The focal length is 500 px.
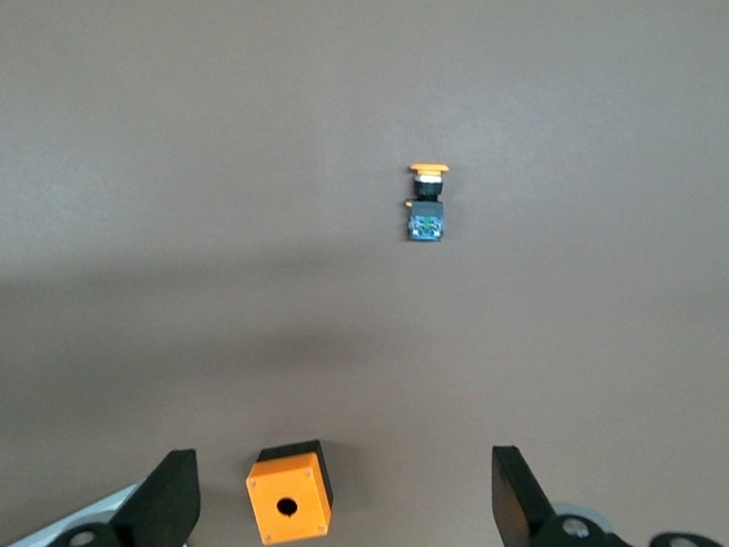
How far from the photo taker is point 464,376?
1.819 ft

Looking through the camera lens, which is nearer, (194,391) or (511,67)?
(511,67)

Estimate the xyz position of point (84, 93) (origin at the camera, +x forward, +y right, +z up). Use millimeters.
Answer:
(528, -293, 188)

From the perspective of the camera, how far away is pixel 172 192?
53.9 cm

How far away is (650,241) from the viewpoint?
519mm

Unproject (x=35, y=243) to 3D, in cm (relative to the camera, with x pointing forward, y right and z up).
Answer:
(55.6, -36.2, 3.3)

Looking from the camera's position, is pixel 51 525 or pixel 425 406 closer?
pixel 425 406

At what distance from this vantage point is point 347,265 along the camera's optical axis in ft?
1.776

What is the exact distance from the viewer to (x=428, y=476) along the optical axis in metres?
0.577

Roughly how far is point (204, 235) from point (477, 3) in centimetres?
36.9

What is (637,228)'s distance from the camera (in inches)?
20.38

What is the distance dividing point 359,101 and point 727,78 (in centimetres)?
37.0

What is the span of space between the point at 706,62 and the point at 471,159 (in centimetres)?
25.2

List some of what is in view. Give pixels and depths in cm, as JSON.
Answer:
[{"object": "cabinet", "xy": [290, 492], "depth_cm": 52.2}]

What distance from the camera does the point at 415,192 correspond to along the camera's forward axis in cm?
52.4

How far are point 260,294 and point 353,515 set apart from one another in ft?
0.936

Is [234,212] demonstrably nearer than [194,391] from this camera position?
Yes

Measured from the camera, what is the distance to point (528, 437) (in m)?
0.562
